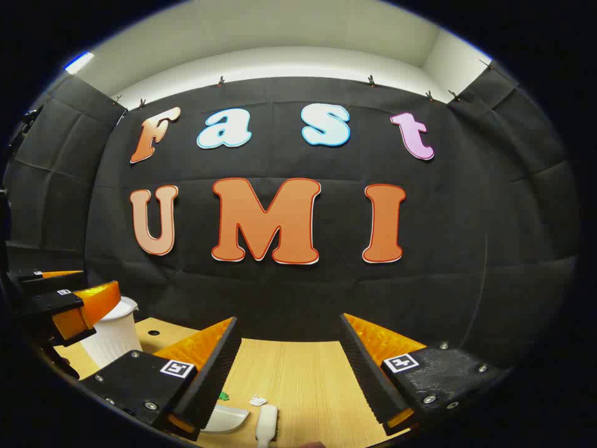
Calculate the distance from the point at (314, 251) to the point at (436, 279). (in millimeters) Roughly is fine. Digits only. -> 477
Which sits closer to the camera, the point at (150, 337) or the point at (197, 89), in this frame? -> point at (150, 337)
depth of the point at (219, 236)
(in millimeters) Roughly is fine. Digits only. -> 559
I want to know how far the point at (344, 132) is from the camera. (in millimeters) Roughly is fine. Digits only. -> 572
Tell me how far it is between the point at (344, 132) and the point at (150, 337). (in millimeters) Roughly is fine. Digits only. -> 1071
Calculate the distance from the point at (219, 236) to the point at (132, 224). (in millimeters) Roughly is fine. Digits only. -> 399
